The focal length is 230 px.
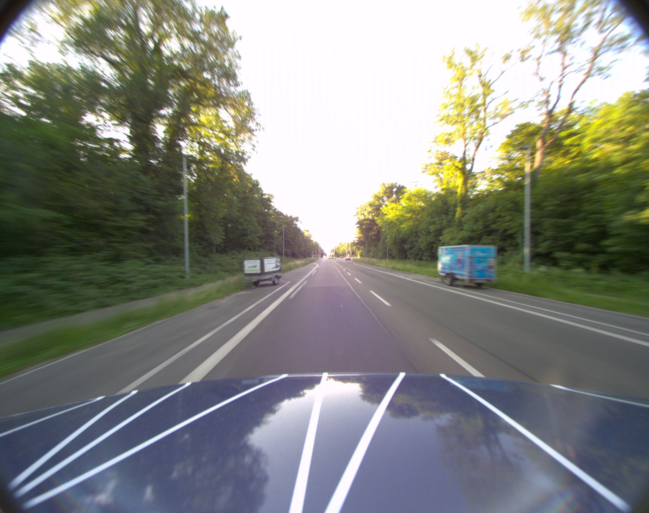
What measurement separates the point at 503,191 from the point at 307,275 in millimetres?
21601

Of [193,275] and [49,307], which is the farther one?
[193,275]

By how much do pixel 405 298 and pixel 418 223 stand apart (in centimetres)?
3144

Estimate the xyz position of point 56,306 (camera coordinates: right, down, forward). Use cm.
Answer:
(-825, 147, 698)

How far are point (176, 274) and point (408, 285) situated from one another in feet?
43.9

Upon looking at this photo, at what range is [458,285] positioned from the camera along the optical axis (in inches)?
512

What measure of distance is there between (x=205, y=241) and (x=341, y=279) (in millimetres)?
18992

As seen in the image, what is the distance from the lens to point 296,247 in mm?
71612

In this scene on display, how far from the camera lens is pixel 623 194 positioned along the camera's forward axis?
12887 millimetres

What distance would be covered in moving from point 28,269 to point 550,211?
1075 inches

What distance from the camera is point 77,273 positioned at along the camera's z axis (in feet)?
28.6

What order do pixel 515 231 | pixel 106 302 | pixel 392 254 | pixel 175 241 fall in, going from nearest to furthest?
pixel 106 302, pixel 515 231, pixel 175 241, pixel 392 254

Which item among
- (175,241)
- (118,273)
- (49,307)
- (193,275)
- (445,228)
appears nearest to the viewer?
(49,307)

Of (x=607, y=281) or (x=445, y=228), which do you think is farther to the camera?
(x=445, y=228)

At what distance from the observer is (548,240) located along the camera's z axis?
50.5ft

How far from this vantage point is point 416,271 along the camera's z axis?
21.9m

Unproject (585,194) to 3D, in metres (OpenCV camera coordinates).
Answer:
(16.20, -4.02, 14.22)

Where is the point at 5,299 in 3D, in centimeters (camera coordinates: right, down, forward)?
(-838, 106, 597)

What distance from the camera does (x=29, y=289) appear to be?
7.66 metres

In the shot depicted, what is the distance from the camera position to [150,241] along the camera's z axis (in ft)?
50.9

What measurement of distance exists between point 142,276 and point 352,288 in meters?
10.9

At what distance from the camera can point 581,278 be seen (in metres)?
11.1

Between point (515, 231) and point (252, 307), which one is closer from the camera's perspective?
point (252, 307)
